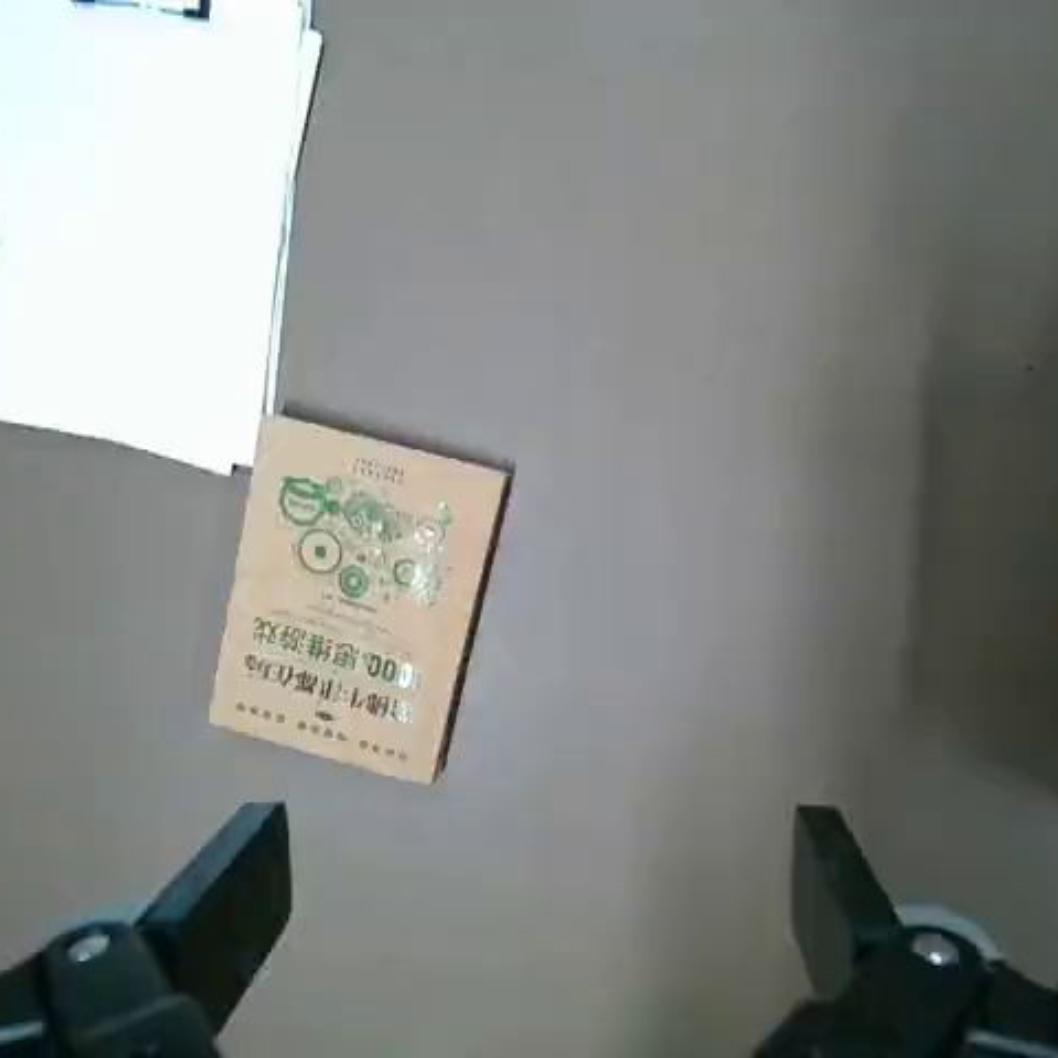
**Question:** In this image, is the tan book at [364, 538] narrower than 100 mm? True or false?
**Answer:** False

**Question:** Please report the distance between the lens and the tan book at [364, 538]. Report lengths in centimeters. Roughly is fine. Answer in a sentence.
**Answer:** The camera is separated from the tan book at [364, 538] by 59 cm.

